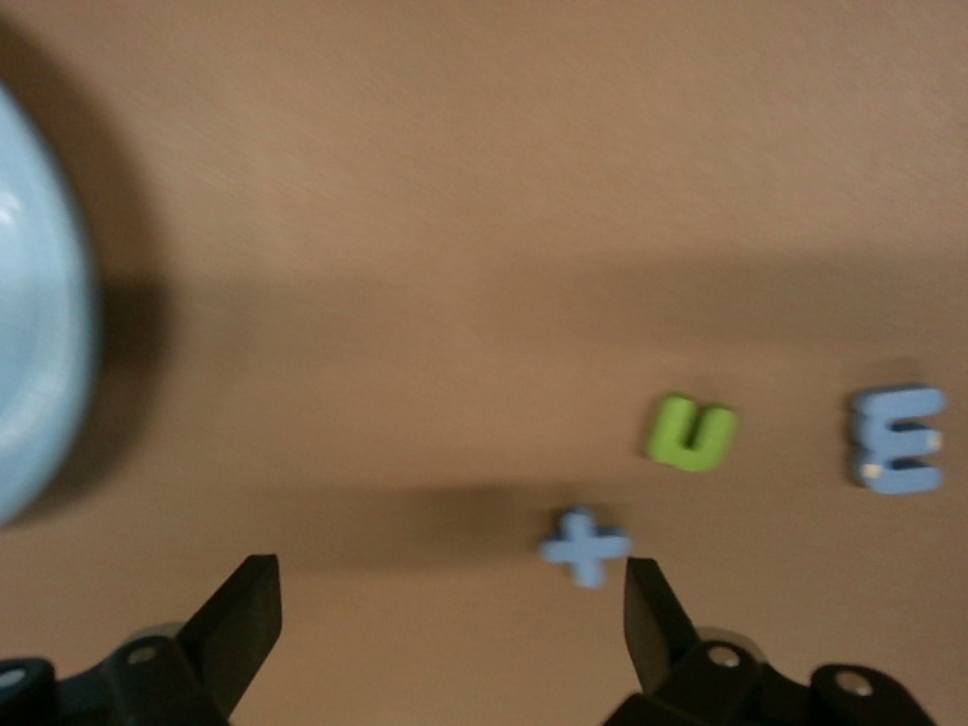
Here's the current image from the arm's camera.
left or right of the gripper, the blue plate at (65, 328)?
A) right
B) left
B)
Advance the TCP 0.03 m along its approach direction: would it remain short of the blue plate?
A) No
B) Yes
A)
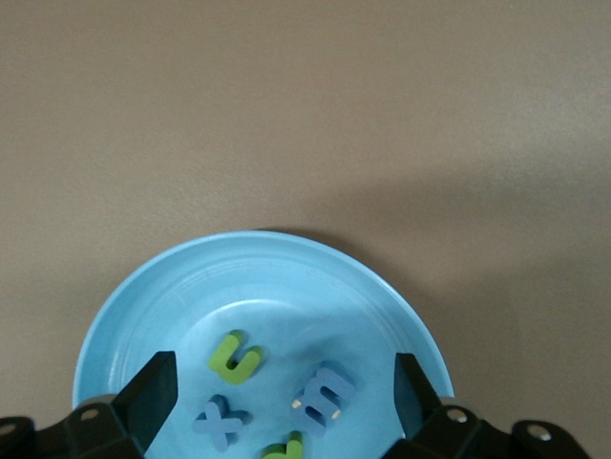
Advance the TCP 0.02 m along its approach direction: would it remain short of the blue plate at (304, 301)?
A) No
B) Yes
B)
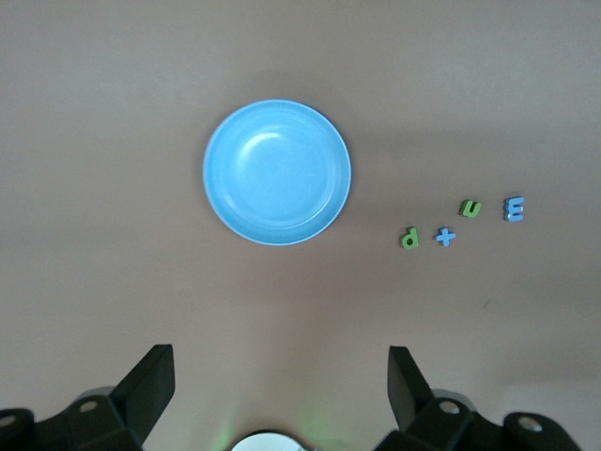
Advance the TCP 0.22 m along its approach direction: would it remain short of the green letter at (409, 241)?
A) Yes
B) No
A)
